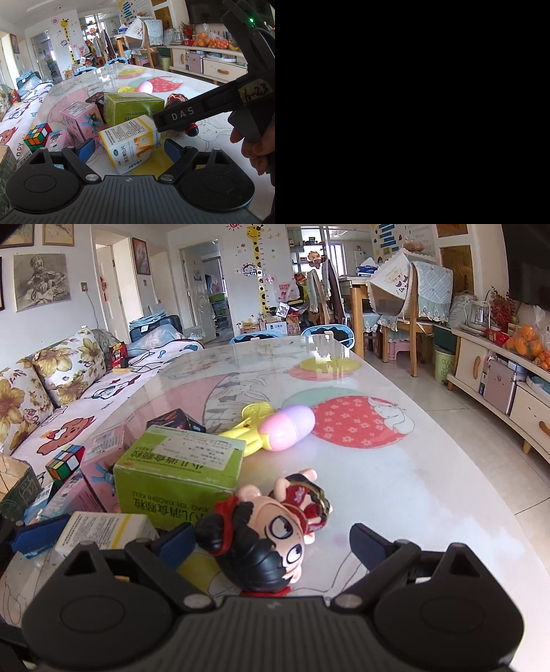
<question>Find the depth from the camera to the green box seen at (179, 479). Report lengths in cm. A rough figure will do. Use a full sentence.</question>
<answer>From the lens, the green box seen at (179, 479) is about 14 cm away.</answer>
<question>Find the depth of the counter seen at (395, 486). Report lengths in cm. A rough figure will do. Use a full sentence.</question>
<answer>From the lens, the counter seen at (395, 486) is about 19 cm away.</answer>
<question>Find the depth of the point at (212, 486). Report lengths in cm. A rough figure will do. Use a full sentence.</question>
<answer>From the lens, the point at (212, 486) is about 14 cm away.</answer>
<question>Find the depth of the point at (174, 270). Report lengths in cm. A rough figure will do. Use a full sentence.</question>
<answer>From the lens, the point at (174, 270) is about 278 cm away.</answer>
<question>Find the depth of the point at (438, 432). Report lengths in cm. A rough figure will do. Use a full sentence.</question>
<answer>From the lens, the point at (438, 432) is about 24 cm away.</answer>
